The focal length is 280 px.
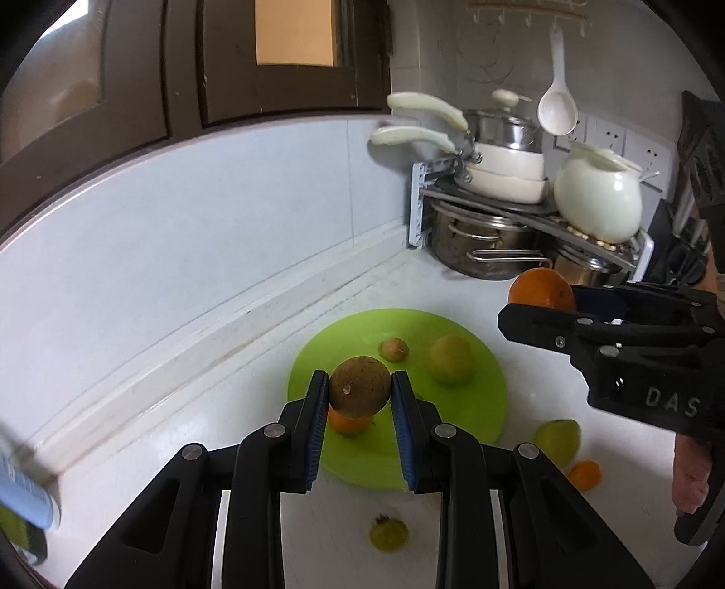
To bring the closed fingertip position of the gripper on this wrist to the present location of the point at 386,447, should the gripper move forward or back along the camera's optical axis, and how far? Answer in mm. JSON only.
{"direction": "forward", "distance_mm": 87}

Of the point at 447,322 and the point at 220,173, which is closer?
the point at 220,173

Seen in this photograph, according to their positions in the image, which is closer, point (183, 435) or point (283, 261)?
point (183, 435)

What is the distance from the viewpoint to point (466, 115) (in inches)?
13.37

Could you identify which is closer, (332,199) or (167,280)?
(167,280)

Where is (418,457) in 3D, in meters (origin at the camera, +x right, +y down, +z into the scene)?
(0.016, 0.042, 0.069)

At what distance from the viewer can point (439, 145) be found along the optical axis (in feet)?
1.153

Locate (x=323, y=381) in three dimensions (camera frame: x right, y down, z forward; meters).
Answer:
(-0.015, 0.030, 0.109)

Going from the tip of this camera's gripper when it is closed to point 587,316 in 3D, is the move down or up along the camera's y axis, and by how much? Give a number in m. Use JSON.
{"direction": "up", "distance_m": 0.031}

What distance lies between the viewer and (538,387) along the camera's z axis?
258 millimetres

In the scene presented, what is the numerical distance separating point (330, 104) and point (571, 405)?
521mm

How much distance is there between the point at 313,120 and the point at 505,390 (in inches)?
14.72

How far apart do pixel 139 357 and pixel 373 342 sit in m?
0.273

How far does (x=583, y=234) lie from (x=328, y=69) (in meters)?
0.446

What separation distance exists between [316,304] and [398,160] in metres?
0.276

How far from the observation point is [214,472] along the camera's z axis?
61mm

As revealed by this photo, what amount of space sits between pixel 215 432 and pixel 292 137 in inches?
13.02

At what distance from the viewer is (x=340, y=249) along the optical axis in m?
0.408

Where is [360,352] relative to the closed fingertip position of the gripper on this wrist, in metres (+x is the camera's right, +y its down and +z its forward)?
(0.002, 0.015, 0.178)

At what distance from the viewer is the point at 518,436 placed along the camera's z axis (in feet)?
0.709

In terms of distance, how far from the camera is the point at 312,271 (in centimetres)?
37.4

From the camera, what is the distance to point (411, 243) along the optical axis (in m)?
0.497

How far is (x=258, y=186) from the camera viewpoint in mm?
272

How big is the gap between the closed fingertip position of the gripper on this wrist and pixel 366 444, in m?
0.122

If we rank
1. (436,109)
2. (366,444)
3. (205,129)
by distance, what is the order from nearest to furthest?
1. (366,444)
2. (205,129)
3. (436,109)

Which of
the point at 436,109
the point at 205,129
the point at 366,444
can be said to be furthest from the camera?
the point at 436,109

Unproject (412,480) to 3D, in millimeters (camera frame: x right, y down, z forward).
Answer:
(15, 48, 67)
